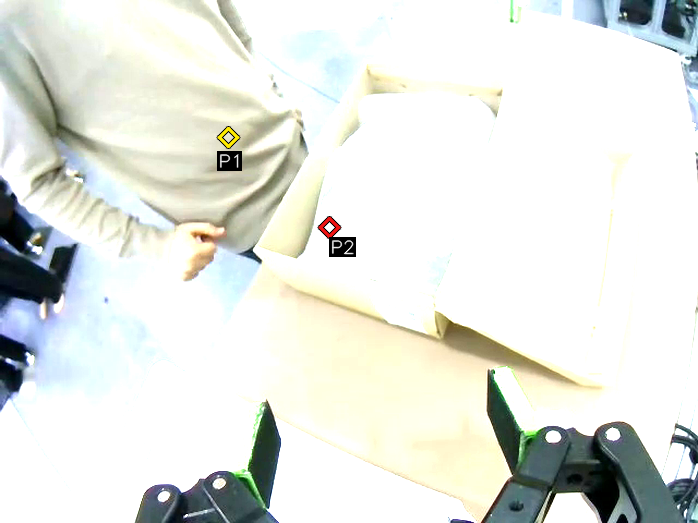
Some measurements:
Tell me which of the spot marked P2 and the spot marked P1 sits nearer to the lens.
The spot marked P2.

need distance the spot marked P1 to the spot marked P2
24.0 centimetres.

